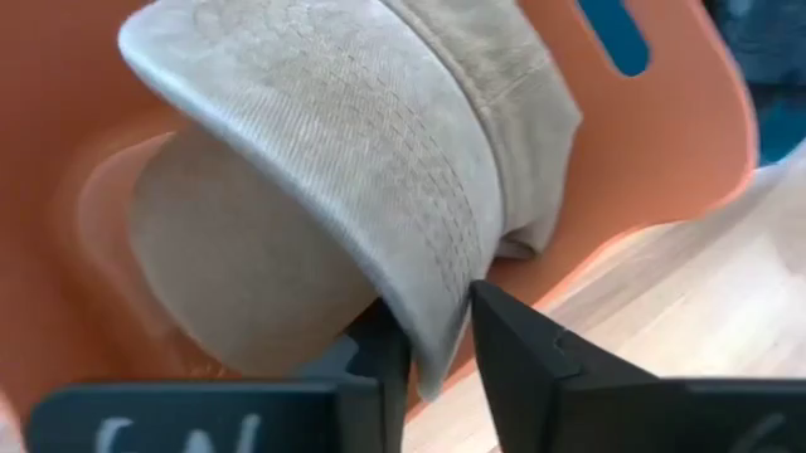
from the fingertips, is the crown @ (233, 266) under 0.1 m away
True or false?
True
